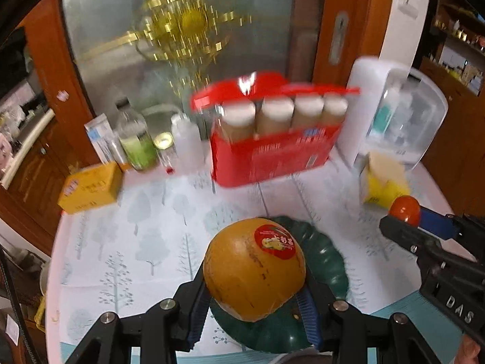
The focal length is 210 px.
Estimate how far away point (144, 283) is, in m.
0.334
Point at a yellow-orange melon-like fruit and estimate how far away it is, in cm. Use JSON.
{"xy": [252, 271], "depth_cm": 8.1}
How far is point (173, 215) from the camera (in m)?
0.416
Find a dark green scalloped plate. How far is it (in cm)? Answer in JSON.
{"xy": [334, 264], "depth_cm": 34.5}
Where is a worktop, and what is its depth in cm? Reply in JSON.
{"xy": [150, 227], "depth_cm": 39.8}
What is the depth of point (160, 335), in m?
0.056
